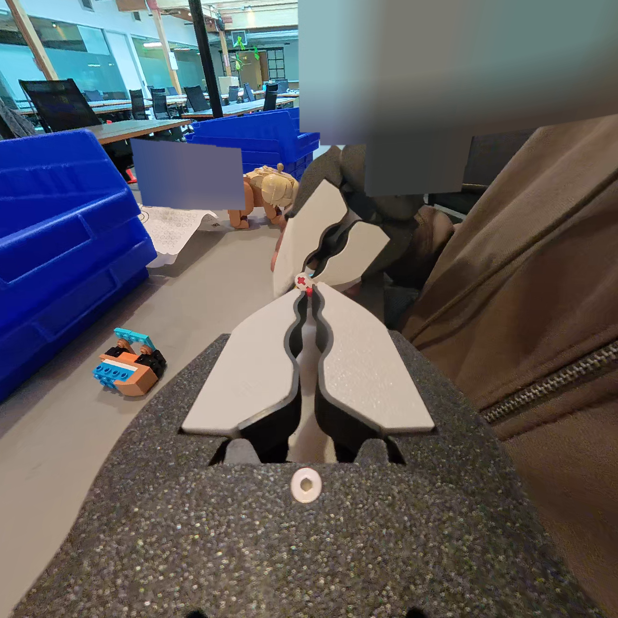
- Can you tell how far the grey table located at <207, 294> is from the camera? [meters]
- About 0.297 meters.
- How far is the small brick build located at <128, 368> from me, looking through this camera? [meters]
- About 0.199 meters.
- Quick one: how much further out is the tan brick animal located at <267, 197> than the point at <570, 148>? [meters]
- About 0.249 meters.
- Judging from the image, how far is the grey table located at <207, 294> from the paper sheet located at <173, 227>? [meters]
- About 0.130 meters.
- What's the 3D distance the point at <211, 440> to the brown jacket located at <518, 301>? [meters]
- About 0.160 meters.
